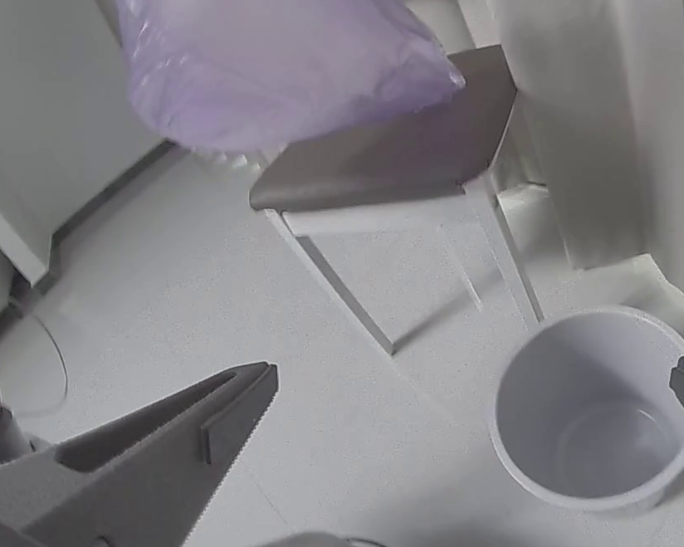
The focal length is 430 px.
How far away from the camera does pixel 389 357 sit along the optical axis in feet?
2.920

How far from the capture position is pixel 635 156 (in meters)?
0.522

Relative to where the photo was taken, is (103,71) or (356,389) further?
(103,71)

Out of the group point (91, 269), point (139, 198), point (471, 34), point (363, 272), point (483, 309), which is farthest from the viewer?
point (139, 198)

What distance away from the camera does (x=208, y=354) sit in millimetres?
1214

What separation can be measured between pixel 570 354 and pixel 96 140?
294.3 centimetres

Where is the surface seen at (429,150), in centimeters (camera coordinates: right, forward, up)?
(9.5, 46.2, 13.6)

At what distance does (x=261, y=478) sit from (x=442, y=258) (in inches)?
23.82

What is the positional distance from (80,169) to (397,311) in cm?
253.5

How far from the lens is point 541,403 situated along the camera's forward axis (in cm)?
52.9

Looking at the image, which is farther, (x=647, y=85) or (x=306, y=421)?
(x=306, y=421)

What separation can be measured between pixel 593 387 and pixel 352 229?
0.410 m

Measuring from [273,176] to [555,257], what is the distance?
0.572 m

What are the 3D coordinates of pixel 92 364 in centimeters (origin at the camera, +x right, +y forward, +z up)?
(-87.4, 150.1, -34.4)

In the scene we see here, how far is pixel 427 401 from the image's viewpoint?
0.782 metres

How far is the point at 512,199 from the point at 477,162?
0.631m

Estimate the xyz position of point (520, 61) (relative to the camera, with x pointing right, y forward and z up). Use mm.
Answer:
(223, 471, 270)

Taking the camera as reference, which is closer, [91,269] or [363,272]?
[363,272]

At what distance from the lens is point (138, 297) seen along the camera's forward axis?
5.490 ft

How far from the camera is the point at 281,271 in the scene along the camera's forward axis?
1309 mm

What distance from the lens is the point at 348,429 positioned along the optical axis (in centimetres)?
83.5

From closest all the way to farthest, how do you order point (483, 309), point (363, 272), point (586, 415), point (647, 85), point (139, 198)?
point (647, 85) < point (586, 415) < point (483, 309) < point (363, 272) < point (139, 198)

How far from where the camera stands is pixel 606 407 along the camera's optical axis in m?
0.570
